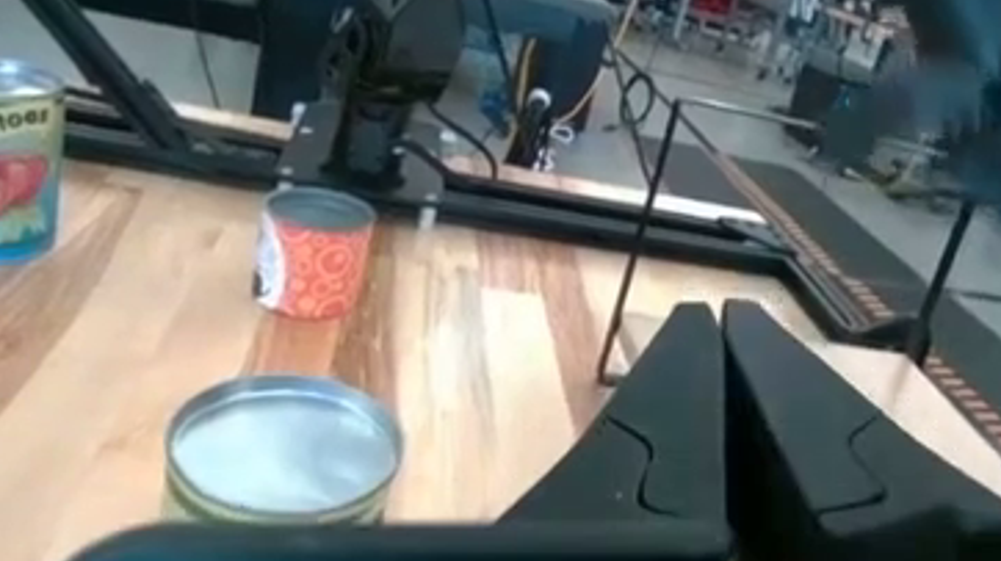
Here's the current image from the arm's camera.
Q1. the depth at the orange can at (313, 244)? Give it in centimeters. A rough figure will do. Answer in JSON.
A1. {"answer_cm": 51}

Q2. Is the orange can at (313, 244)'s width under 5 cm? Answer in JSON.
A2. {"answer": false}

